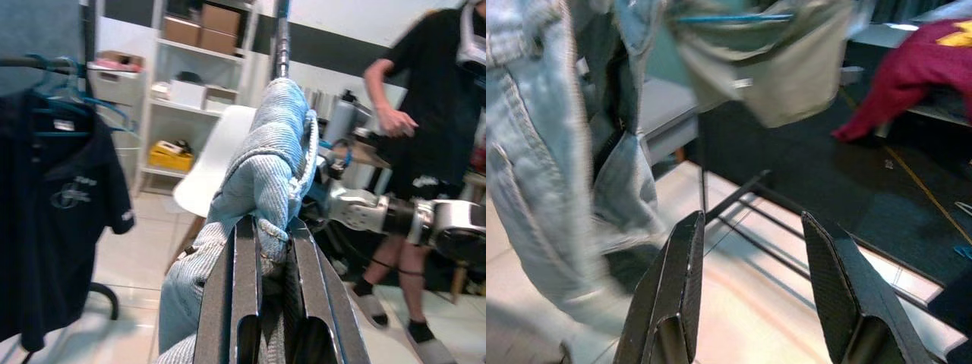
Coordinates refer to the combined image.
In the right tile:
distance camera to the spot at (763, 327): 33.3 inches
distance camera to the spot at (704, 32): 21.5 inches
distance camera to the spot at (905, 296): 33.6 inches
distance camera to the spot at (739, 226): 42.9 inches
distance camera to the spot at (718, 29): 21.1 inches
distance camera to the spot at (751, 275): 37.6 inches
